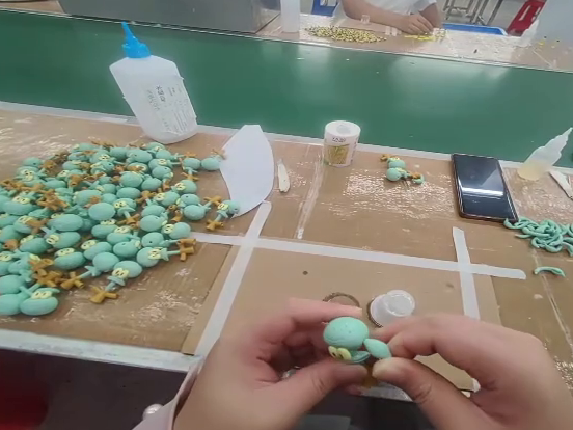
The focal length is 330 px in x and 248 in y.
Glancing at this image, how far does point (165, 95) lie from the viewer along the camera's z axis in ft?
1.498

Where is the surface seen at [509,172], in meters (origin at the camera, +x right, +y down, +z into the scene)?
(0.360, -0.090, 0.476)

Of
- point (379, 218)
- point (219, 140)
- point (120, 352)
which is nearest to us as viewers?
point (120, 352)

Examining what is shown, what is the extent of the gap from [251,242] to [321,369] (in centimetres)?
22.3

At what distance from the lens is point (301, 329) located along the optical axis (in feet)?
0.666

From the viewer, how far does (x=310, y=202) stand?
0.442 m

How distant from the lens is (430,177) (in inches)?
18.64

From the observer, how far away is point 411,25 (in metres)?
1.000

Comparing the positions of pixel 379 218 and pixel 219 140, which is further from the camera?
pixel 219 140

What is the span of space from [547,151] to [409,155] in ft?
0.657

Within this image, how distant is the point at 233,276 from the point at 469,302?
25.0 cm

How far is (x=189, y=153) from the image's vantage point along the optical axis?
50.4 centimetres

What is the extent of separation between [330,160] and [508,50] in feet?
3.339

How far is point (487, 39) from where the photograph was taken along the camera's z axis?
1000 mm

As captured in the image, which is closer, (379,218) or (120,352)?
(120,352)

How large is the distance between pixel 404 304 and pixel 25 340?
13.21 inches

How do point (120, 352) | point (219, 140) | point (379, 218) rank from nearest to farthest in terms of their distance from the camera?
point (120, 352) → point (379, 218) → point (219, 140)

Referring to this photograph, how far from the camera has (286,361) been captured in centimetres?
22.4

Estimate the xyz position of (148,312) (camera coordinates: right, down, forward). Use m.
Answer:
(-0.127, 0.120, 0.353)

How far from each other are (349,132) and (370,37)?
79.8cm

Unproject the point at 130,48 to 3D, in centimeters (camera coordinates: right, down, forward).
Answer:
(-18.9, -27.1, 40.8)

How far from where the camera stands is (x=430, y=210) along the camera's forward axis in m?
0.423
